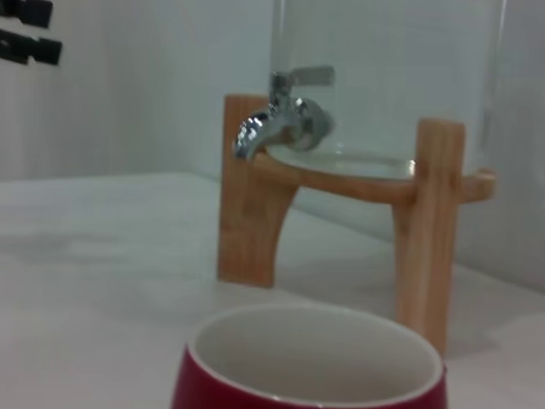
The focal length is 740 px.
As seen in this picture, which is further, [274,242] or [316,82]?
[274,242]

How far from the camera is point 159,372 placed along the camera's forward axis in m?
0.408

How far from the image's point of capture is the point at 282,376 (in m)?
0.274

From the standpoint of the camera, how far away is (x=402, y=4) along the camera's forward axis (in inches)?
17.11

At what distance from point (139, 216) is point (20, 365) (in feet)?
1.167

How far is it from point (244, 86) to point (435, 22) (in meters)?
0.468

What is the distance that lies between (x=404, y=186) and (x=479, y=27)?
0.107 metres

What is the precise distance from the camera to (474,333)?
50.2cm

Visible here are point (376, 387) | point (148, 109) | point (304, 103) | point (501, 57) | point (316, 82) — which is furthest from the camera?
point (148, 109)

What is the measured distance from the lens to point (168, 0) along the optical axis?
0.995m

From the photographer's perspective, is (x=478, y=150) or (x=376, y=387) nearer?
(x=376, y=387)

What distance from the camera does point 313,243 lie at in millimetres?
695

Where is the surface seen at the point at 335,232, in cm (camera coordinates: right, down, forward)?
(6.4, 2.8, 74.8)

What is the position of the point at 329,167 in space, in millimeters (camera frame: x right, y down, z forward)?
(36, -23, 469)

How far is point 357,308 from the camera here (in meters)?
0.534

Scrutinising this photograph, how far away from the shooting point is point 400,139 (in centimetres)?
45.4

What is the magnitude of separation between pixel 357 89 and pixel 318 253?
24.0cm

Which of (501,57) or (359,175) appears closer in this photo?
(359,175)

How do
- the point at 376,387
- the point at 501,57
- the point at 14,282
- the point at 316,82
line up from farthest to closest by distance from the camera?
1. the point at 501,57
2. the point at 14,282
3. the point at 316,82
4. the point at 376,387

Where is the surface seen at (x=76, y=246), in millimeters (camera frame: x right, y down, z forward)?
(-168, 36, 632)

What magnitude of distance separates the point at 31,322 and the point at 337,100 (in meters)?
0.236

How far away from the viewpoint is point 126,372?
40.4 cm

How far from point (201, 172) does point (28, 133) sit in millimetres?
583
